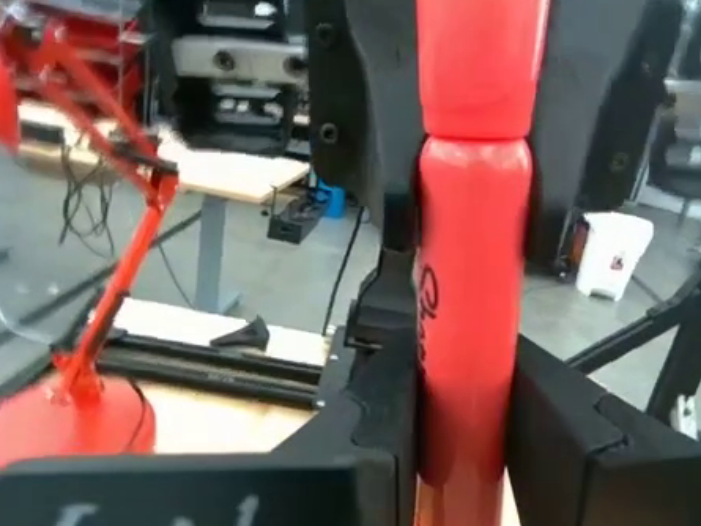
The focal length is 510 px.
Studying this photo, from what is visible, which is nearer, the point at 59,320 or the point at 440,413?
the point at 440,413

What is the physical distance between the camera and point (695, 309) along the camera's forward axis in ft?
1.728

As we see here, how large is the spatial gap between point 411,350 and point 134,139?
0.492m

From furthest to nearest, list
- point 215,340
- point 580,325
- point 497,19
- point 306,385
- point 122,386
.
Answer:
point 580,325 > point 215,340 > point 306,385 > point 122,386 > point 497,19

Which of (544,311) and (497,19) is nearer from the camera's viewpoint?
(497,19)

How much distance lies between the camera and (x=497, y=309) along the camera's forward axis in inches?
3.01

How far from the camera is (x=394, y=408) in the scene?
0.224ft

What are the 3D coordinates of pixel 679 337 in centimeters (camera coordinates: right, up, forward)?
(37.9, -8.6, 54.3)

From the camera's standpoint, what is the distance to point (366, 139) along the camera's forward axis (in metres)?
0.135

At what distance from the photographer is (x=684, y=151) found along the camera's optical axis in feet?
0.479

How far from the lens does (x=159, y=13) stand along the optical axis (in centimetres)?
14.5

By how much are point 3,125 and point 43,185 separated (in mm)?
4218

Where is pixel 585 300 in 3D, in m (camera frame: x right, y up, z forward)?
(1.722, -0.271, 3.556)

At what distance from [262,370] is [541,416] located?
2.039 ft

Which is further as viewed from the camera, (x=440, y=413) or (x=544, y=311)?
(x=544, y=311)

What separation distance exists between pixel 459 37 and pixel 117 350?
2.241 ft

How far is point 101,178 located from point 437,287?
205.1 cm

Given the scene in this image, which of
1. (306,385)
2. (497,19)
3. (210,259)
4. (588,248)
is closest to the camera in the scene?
(497,19)

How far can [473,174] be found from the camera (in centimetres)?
7.1

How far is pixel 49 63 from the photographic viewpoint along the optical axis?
372 mm

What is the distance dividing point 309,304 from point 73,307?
107.0cm

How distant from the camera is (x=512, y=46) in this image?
6.7 centimetres

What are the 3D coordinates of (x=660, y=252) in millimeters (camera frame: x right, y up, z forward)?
(2619, 88, 4008)
